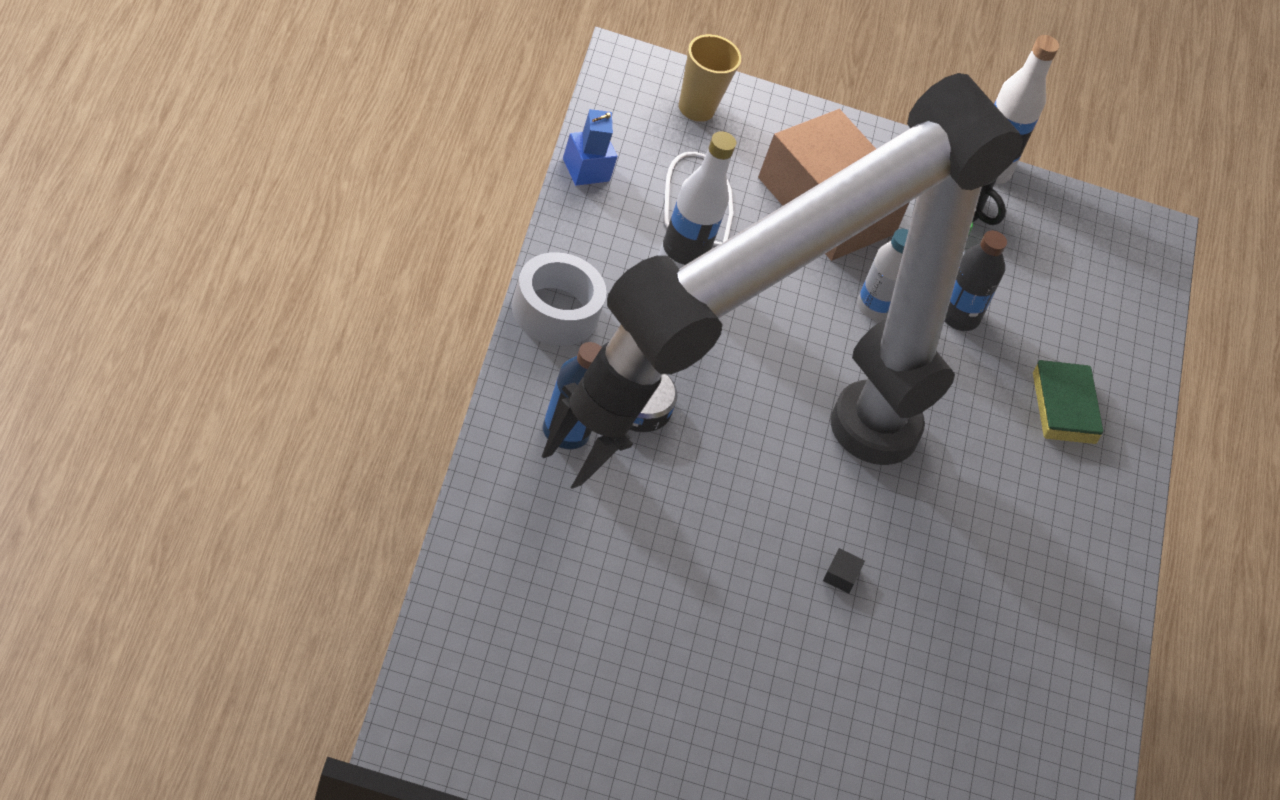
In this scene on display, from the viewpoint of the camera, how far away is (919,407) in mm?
3390

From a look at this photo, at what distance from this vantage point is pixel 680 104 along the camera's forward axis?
12.310 feet

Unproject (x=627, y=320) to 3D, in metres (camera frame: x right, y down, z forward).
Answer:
(-0.013, -0.082, 2.949)

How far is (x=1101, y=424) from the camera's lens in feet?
11.613

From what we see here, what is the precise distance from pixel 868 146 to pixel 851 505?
1.726 feet

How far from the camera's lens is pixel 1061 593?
338.9cm

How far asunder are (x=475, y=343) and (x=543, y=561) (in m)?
1.082

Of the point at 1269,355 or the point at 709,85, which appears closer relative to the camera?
the point at 709,85

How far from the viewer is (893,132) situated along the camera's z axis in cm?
382.4

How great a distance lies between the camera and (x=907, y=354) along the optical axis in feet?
10.880

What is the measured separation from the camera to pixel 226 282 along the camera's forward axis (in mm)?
4254

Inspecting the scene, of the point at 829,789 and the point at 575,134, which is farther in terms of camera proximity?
the point at 575,134

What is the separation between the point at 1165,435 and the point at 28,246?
1.694 meters

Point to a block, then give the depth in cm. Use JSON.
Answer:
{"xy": [843, 570], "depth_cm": 331.1}

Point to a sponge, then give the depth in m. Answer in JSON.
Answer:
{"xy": [1067, 402], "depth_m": 3.550}

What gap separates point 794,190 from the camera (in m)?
3.658

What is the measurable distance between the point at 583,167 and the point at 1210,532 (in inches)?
51.72

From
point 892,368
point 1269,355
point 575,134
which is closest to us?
point 892,368

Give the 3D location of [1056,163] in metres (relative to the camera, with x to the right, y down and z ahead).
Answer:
(0.698, -0.397, 4.824)
